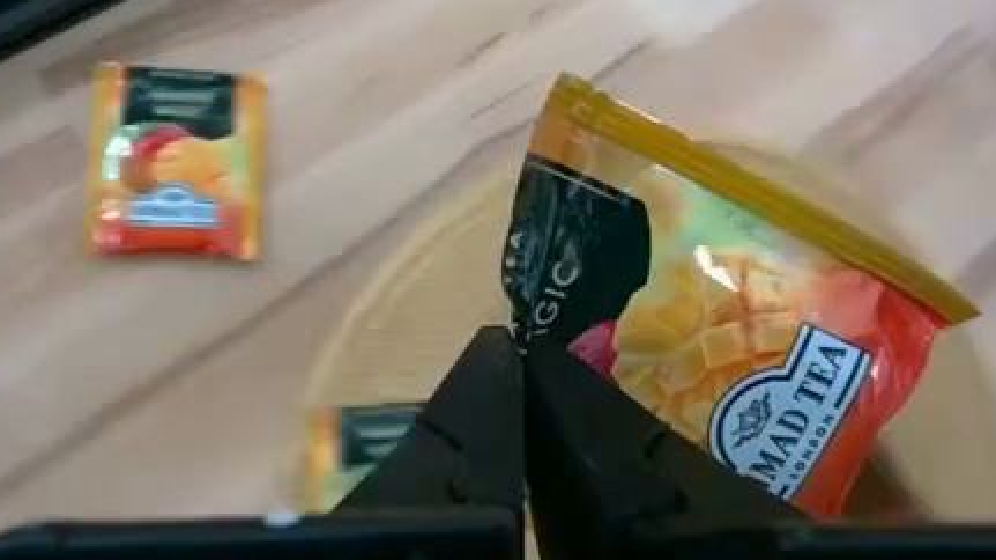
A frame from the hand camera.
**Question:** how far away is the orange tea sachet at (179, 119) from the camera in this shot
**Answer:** 29.6 centimeters

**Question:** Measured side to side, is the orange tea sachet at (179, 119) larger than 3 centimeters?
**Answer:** Yes

